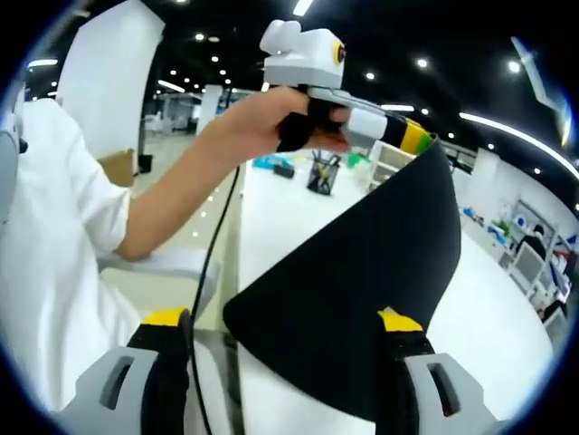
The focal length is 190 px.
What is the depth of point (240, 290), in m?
0.194
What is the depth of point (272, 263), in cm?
24.7
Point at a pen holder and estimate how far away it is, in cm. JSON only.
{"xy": [322, 174], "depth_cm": 55.1}
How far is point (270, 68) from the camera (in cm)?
12.9
